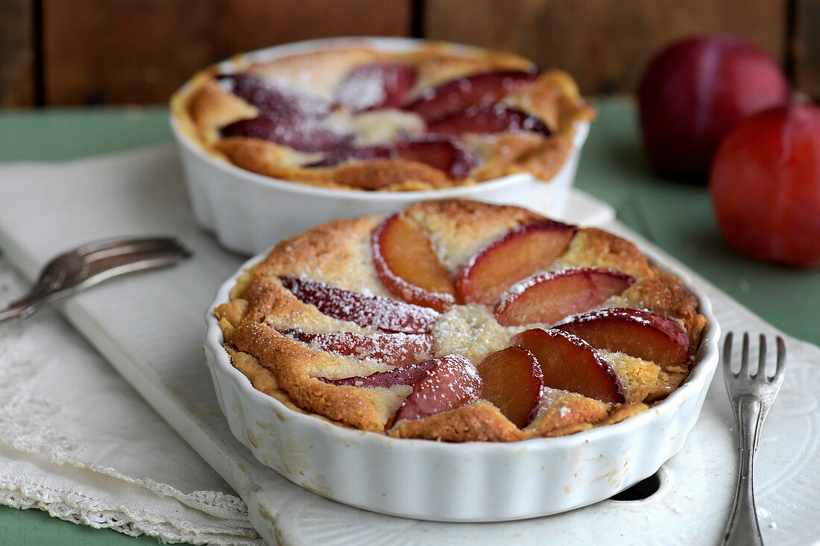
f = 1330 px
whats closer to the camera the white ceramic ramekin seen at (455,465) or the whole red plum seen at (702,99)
white ceramic ramekin
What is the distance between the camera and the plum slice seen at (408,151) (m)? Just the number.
0.464
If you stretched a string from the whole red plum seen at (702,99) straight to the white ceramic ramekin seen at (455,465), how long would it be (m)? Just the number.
0.261
